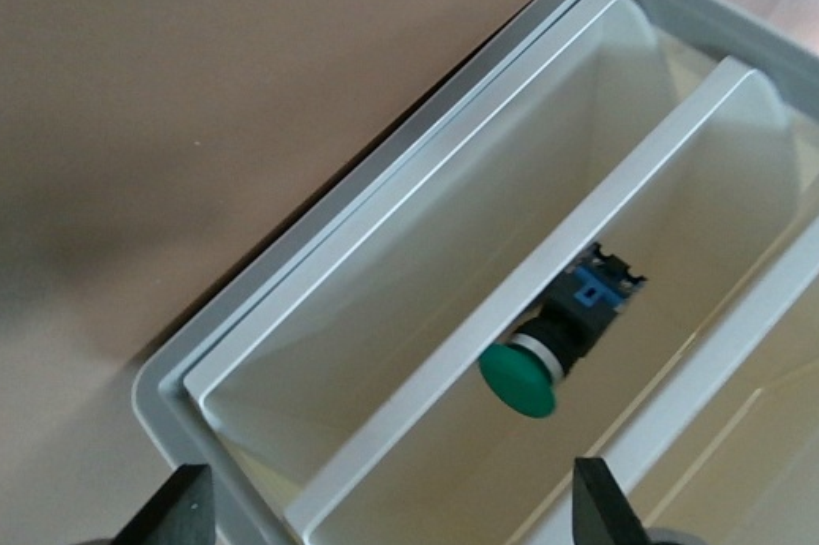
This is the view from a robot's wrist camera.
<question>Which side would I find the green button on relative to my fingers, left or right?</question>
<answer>right</answer>
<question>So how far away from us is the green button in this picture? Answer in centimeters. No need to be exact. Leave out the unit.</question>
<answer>26</answer>
